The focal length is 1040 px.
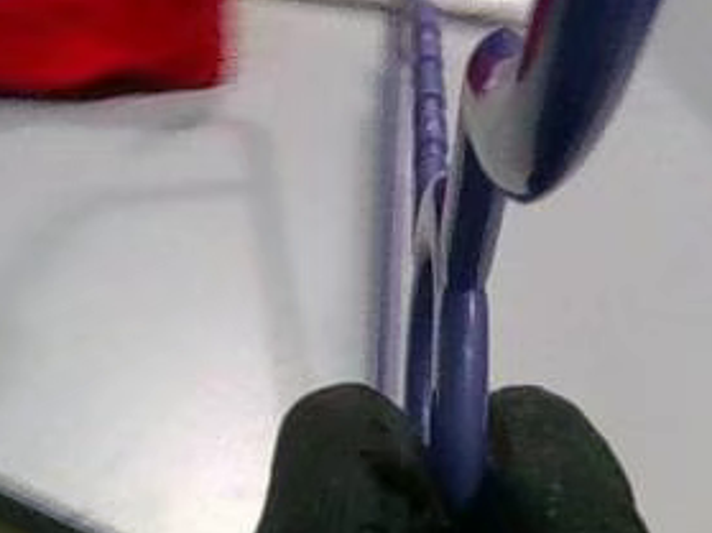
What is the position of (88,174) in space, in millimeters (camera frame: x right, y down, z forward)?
(-62, -21, 238)

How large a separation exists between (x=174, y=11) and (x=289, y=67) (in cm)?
3.4

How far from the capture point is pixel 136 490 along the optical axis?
0.580 feet

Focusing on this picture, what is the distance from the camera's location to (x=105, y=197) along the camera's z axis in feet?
0.762

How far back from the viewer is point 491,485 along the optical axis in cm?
7.6

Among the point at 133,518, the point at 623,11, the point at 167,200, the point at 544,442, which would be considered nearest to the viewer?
the point at 623,11

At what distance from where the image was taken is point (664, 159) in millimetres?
255

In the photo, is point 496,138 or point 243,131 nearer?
point 496,138

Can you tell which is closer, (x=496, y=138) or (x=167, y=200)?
(x=496, y=138)

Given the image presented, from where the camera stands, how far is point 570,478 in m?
0.073

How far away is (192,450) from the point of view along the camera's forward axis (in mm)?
183

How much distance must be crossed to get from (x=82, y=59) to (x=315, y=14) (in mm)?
67

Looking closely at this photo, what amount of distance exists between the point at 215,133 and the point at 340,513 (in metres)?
0.192

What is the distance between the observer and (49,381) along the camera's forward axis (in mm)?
193

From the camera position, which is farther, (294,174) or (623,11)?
(294,174)

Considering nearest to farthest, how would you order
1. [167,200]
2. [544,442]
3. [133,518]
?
[544,442] → [133,518] → [167,200]

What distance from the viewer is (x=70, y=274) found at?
0.214 meters

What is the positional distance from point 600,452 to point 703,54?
0.241m

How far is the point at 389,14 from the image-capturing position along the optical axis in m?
0.305

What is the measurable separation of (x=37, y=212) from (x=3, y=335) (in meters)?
0.037

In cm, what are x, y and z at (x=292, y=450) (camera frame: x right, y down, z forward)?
(-0.5, 1.4, 8.0)

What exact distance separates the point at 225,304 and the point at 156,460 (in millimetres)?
40

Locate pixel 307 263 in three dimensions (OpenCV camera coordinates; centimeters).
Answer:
(-1.1, 0.0, 22.1)
